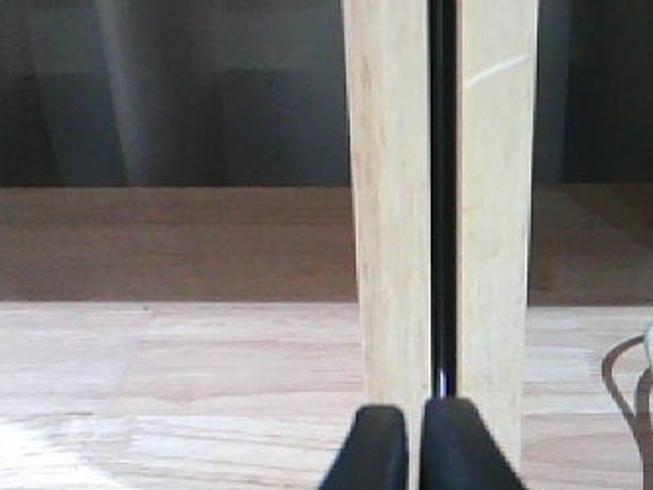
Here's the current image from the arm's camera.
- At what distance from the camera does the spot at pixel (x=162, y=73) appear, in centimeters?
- 63.2 cm
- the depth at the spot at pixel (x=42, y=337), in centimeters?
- 44.0 cm
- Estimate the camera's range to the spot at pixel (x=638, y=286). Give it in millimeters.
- 447 mm
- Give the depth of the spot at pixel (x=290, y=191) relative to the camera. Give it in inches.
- 21.9 in
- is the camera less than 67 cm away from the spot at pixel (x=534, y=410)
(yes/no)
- yes
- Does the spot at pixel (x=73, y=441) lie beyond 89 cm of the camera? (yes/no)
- no
